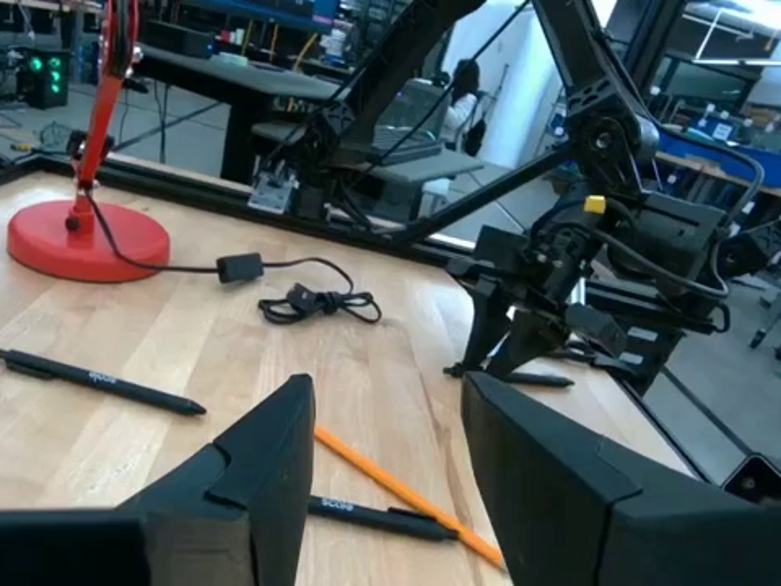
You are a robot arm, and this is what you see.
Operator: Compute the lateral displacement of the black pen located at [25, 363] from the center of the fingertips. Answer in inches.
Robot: About 8.6 in left.
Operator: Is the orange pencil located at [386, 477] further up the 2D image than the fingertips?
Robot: No.
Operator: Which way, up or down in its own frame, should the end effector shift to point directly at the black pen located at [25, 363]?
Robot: It's down in the gripper's frame.
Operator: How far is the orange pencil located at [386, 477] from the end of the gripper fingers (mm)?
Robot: Distance is 253 mm.
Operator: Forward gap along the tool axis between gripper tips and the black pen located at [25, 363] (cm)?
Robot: 21.8 cm ahead.
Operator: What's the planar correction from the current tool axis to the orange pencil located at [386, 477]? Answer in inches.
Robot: You'd move 0.9 in right and 6.7 in down.
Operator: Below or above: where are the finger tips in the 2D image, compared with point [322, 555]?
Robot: The finger tips appear above point [322, 555] in the 2D image.
